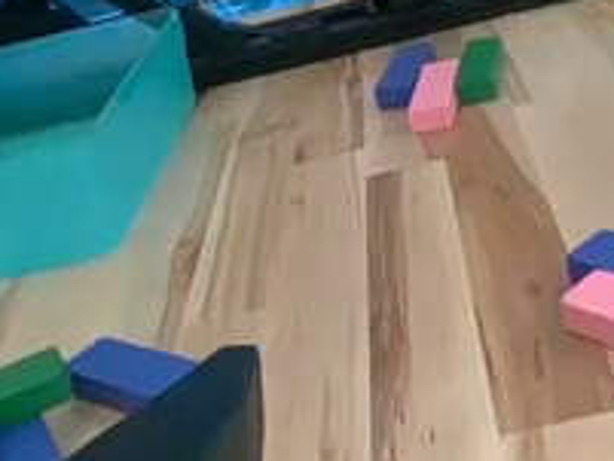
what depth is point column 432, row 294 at It's roughly 41.9 cm from the lens.
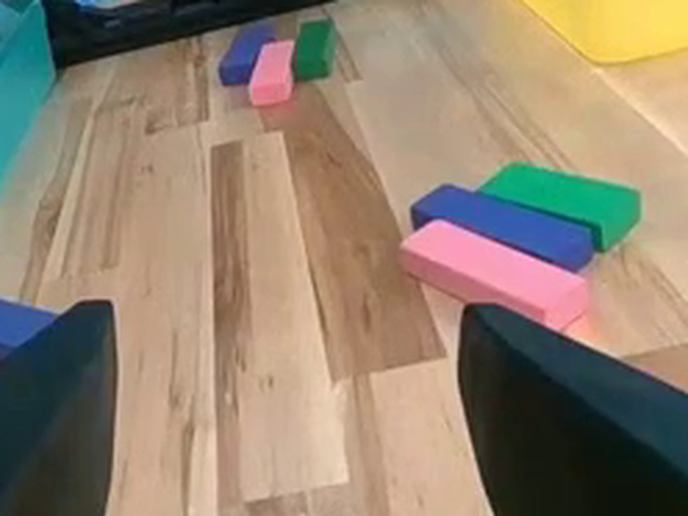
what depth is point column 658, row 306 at It's roughly 34.6 cm from the lens.
